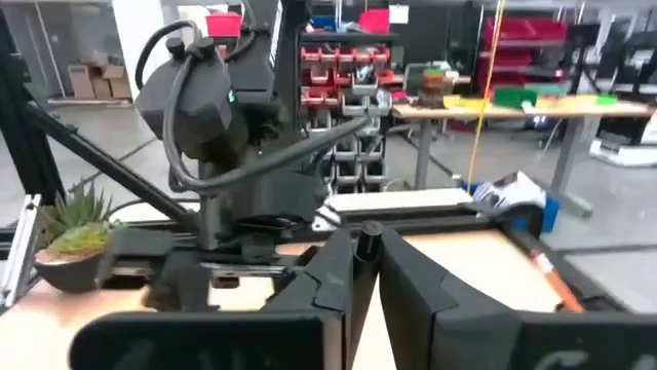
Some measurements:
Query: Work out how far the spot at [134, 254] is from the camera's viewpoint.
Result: 0.6ft
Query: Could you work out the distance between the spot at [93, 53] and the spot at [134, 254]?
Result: 19.4ft
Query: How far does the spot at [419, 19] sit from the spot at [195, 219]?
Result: 15.5ft
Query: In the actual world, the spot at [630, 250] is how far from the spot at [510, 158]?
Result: 5.2ft
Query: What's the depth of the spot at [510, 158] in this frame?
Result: 11.3ft
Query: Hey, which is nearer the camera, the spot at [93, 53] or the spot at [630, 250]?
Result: the spot at [630, 250]
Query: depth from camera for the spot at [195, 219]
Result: 1.7ft
